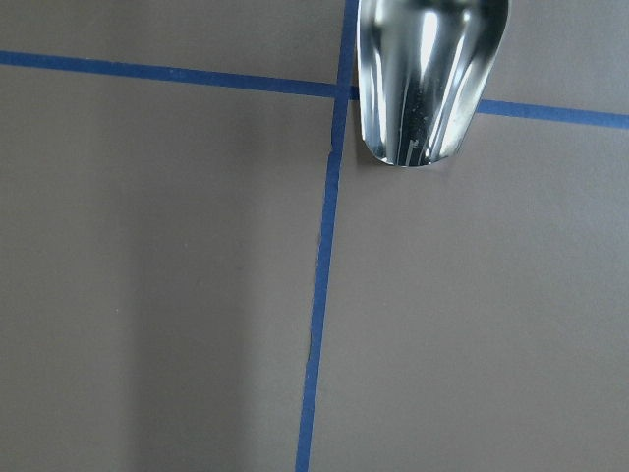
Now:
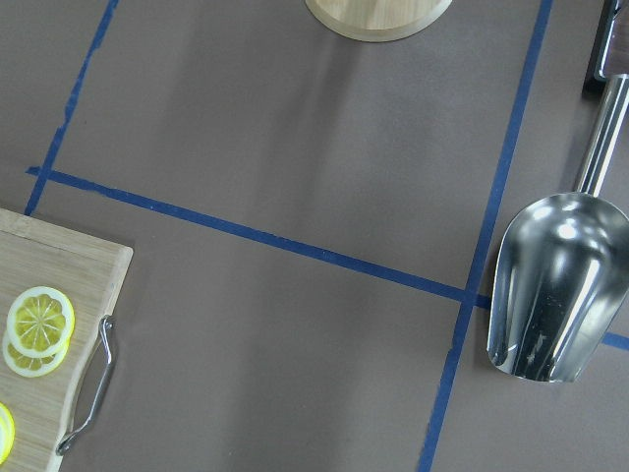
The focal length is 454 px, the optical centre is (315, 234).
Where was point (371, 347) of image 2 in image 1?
[246, 168]
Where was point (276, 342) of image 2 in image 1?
[140, 184]
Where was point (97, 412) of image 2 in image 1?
out of view
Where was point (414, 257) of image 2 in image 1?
[275, 57]
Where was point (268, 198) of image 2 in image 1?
[92, 17]
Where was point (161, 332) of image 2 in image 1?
[7, 200]
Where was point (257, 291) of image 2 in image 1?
[104, 131]
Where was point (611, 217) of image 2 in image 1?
out of view
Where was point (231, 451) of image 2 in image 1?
[119, 307]
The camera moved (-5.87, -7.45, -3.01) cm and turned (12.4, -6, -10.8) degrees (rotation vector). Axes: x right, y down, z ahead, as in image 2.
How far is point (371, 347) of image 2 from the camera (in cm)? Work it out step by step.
In image 1: (246, 168)
Lens distortion: small
Corrected for the turn = (246, 168) rotated by (-12.4, 6, 10.8) degrees = (299, 259)
Parallax in y = 259 - 347 = -88 px
Pixels from centre = 259 - 234 = 25 px
Depth = (focal length * move down - pixels from centre * move ahead) / parallax = (454 * (-7.45) - 25 * (-3.01)) / (-88) = (-3382.3 - (-75.25)) / (-88) = -3307.05 / (-88) = 37.6 cm
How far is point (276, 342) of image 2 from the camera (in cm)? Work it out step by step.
In image 1: (140, 184)
Lens distortion: small
Corrected for the turn = (140, 184) rotated by (-12.4, 6, 10.8) degrees = (196, 256)
Parallax in y = 256 - 342 = -86 px
Pixels from centre = 256 - 234 = 22 px
Depth = (focal length * move down - pixels from centre * move ahead) / parallax = (454 * (-7.45) - 22 * (-3.01)) / (-86) = (-3382.3 - (-66.22)) / (-86) = -3316.08 / (-86) = 38.6 cm
